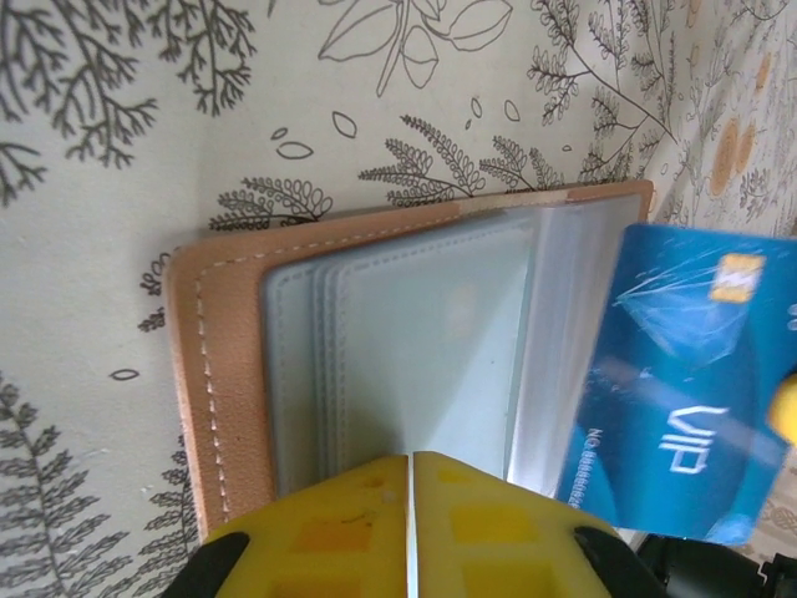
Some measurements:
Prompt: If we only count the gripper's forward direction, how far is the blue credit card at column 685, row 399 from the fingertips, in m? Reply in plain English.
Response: In the pointing direction, the distance still to close between the jaws and the blue credit card at column 685, row 399 is 0.032m.

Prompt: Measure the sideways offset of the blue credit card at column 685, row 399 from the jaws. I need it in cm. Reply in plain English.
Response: Measured sideways from the fingers, the position of the blue credit card at column 685, row 399 is 7.2cm right.

